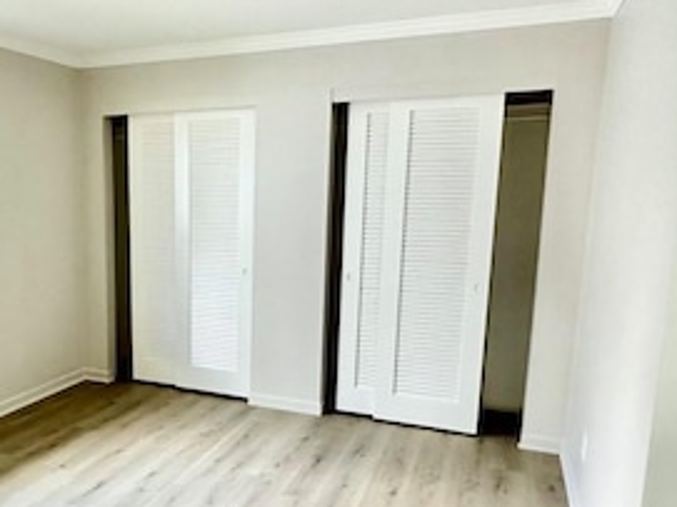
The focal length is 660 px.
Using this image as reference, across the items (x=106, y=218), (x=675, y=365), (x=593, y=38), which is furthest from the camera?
(x=106, y=218)

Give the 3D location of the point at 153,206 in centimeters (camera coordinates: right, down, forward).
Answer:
(-133, -33, 455)

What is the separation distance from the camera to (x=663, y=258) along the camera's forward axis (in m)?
2.02

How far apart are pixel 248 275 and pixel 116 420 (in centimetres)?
129

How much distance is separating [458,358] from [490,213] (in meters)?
0.85

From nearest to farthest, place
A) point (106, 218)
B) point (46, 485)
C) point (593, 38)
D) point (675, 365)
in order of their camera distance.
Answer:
point (675, 365) → point (46, 485) → point (593, 38) → point (106, 218)

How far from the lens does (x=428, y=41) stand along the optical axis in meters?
3.97

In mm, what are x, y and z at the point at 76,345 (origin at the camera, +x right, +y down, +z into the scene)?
(-1965, 693, 4584)

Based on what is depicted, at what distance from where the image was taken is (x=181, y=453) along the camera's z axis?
3513mm

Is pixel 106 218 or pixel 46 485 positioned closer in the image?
pixel 46 485

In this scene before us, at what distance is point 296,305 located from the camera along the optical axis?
4.26m

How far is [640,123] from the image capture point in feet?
8.46

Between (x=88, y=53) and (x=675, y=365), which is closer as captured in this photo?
(x=675, y=365)

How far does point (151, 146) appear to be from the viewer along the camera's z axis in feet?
14.8

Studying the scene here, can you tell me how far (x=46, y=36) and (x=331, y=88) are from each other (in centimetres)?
175

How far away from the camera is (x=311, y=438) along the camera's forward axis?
3.91m

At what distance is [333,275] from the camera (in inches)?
170

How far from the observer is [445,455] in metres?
3.82

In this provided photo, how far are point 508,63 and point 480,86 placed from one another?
0.16 m

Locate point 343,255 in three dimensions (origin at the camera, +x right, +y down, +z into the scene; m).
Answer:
(-0.02, 0.03, 4.28)

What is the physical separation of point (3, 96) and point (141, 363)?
83.9 inches

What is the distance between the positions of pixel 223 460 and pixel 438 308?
5.06ft

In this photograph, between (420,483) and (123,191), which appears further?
(123,191)
